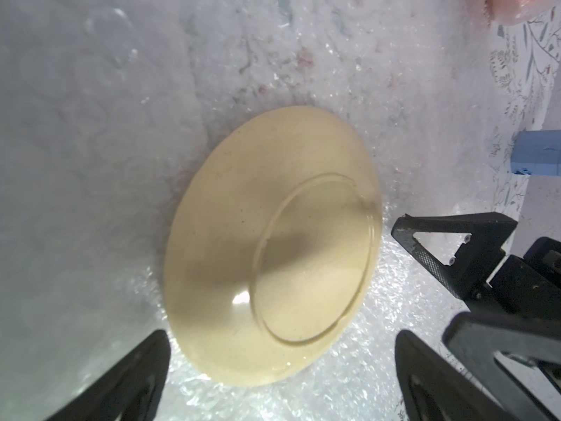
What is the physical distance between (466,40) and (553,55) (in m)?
0.25

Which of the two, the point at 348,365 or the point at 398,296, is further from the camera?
the point at 398,296

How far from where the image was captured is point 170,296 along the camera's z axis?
0.325 ft

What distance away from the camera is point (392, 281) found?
7.84 inches

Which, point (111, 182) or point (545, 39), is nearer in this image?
point (111, 182)

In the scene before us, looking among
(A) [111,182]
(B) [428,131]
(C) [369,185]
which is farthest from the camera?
(B) [428,131]

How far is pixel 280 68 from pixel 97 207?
9.3 cm

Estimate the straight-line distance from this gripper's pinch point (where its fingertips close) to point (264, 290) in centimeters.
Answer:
2.5

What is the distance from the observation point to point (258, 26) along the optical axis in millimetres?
102

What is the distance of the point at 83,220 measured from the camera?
3.32 inches

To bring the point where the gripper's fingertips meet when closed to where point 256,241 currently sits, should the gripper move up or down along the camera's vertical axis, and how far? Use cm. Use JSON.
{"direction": "up", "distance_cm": 3.7}

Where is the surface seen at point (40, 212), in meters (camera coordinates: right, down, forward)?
(-0.077, 0.001, 0.079)

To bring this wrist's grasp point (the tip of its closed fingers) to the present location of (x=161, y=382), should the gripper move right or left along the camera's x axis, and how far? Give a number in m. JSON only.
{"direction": "left", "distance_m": 0.046}

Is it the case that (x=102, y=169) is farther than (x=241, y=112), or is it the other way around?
(x=241, y=112)

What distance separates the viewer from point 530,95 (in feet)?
0.96

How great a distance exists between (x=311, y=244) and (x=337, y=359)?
0.11m

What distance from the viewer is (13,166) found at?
7.4 centimetres

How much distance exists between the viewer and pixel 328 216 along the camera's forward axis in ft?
0.42

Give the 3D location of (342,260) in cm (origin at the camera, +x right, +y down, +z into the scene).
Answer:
(3.8, 2.9, 14.4)

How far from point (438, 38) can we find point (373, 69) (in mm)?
77

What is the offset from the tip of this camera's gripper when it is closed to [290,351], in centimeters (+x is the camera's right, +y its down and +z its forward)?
(0.3, 2.5, 3.8)

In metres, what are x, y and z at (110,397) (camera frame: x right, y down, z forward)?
(-0.044, 0.046, 0.063)

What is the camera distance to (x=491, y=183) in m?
0.28

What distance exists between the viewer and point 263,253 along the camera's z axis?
10.9 centimetres

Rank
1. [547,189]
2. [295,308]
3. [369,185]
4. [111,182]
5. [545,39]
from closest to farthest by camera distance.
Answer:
[111,182], [295,308], [369,185], [545,39], [547,189]

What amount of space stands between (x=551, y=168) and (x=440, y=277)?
0.29 meters

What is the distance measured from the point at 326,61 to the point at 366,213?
0.279 feet
